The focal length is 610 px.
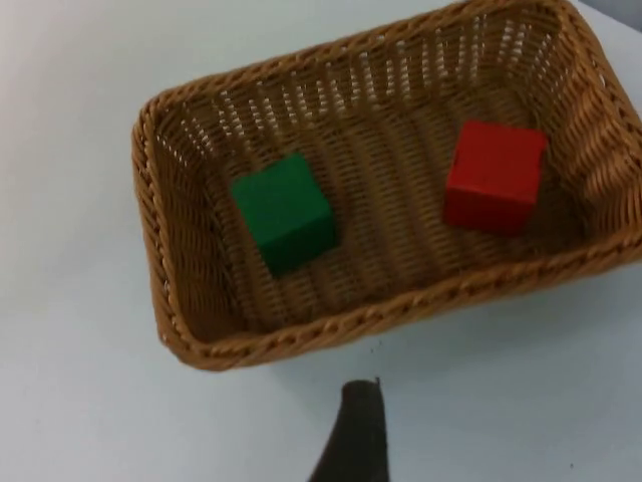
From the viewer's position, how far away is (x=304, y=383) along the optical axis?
38.2cm

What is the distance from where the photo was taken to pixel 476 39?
407 millimetres

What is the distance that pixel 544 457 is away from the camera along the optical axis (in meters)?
0.35

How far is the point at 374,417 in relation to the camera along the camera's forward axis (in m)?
0.10

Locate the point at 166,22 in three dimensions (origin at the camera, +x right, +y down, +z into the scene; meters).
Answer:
(-0.127, -0.194, 0.508)

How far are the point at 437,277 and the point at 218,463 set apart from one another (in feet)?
0.58

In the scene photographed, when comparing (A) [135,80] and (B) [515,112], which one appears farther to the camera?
(A) [135,80]

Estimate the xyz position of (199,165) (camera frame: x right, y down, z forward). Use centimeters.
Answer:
(-8.4, -6.5, 42.6)

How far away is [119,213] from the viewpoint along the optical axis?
0.45 m

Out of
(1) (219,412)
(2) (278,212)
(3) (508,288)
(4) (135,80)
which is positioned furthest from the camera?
(4) (135,80)

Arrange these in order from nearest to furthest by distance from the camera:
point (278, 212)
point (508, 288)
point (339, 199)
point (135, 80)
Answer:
1. point (508, 288)
2. point (278, 212)
3. point (339, 199)
4. point (135, 80)

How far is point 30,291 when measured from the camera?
16.92 inches

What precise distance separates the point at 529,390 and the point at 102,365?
0.881 ft

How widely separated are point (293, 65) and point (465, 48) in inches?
4.58

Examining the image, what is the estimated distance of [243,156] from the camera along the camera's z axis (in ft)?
1.42

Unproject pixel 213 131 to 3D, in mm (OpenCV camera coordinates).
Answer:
(-73, -87, 418)

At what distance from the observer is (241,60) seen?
48.4cm

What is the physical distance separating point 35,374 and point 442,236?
0.28 meters

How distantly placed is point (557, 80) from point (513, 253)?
11.8 cm

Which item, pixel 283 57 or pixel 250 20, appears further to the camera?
pixel 250 20

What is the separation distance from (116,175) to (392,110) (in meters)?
0.21

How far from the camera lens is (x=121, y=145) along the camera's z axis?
0.47 meters

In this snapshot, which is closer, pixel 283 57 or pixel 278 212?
pixel 278 212
